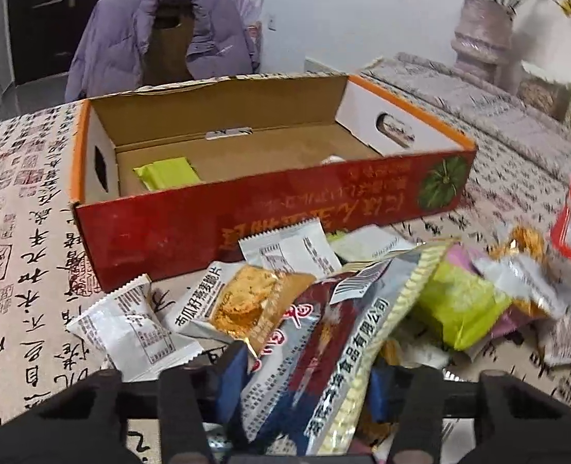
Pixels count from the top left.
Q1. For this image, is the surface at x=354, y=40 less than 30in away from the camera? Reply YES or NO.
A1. NO

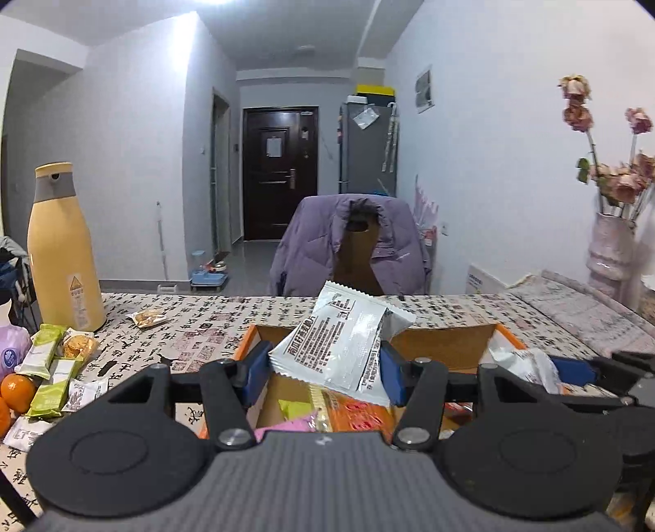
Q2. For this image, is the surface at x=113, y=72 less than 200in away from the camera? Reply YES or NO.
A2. YES

